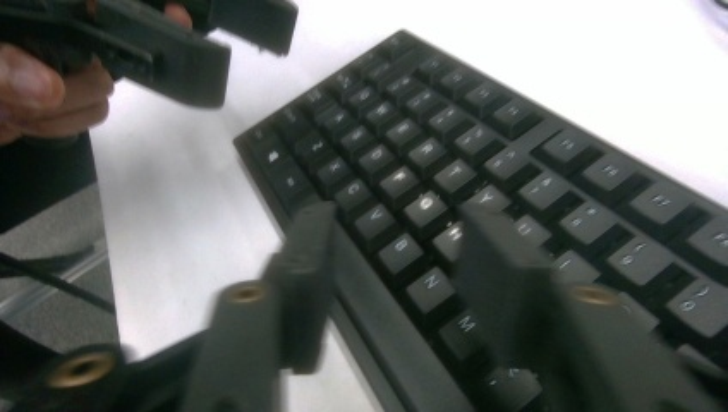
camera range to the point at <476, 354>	4.5 in.
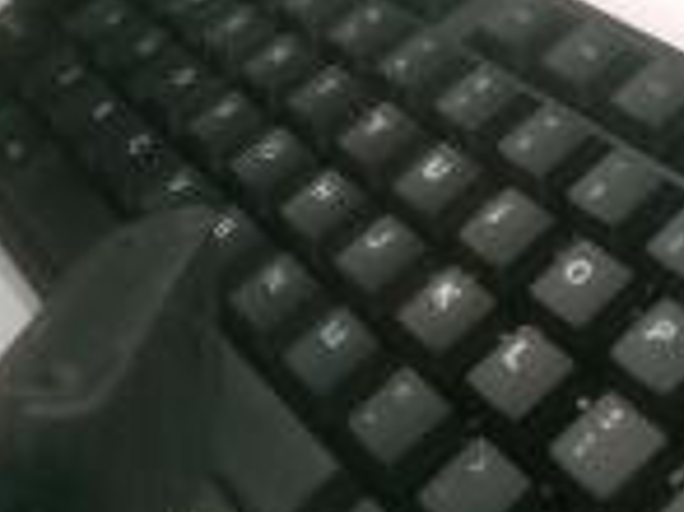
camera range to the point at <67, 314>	3.2 in.
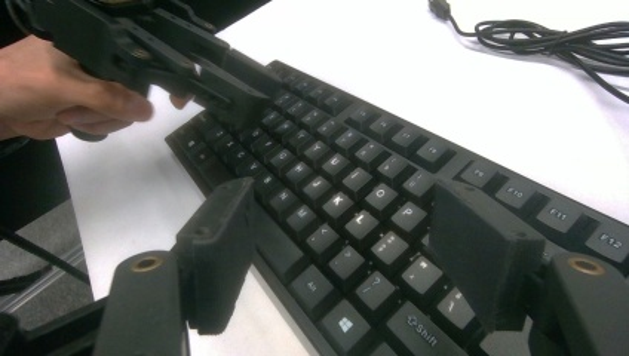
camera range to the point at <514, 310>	2.8 in.
